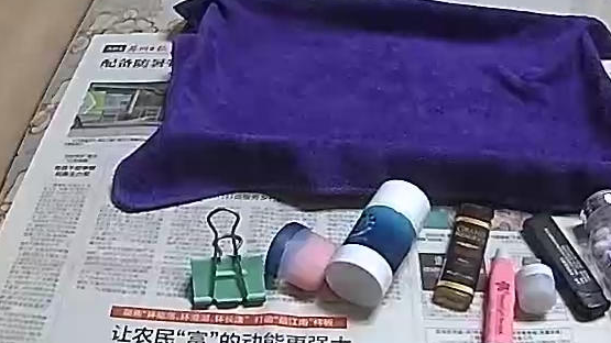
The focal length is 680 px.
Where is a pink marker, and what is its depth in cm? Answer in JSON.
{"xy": [498, 294], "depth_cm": 37.8}
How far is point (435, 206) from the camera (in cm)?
44.1
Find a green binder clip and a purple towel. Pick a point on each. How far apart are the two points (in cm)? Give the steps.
Green binder clip: pixel (228, 278), depth ≈ 38.2 cm
Purple towel: pixel (296, 95), depth ≈ 51.6 cm
Offset in the image plane ≈ 13.4 cm
Depth offset = 51.6 − 38.2 = 13.4 cm
Straight-line distance = √(offset in the image plane² + depth offset²) = √(13.4² + 13.4²) = 19.0 cm
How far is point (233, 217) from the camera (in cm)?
43.0
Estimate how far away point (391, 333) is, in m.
0.372
